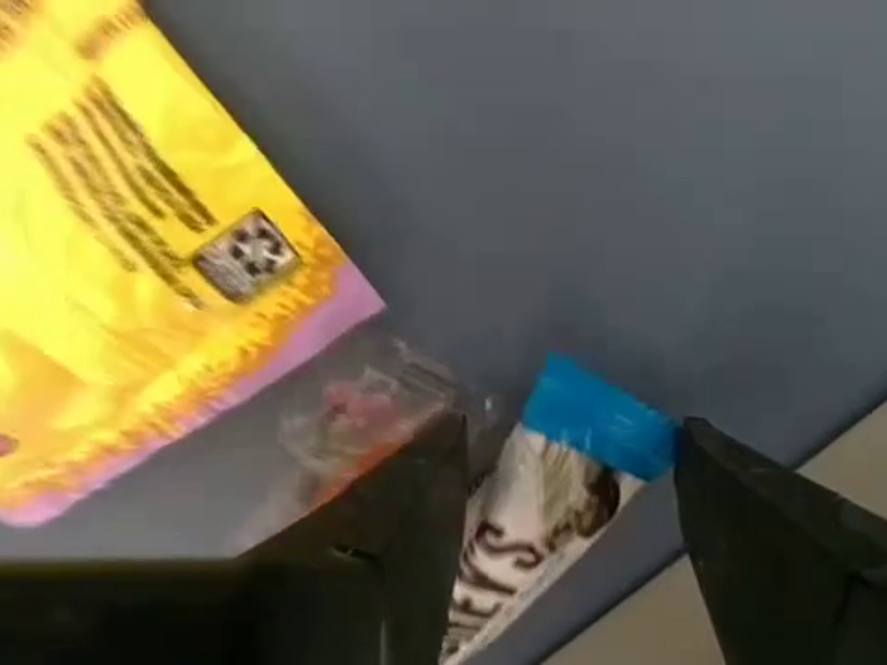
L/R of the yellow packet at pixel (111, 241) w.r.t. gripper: left
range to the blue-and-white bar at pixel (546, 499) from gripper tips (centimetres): 1.4
